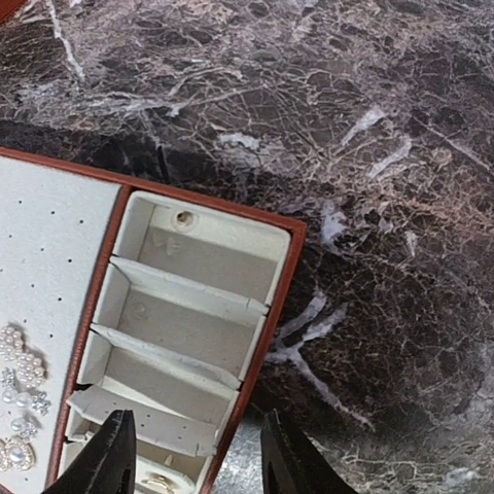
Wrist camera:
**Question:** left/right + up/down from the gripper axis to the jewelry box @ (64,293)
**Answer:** 48 millimeters left and 21 millimeters up

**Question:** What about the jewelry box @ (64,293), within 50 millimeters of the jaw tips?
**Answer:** No

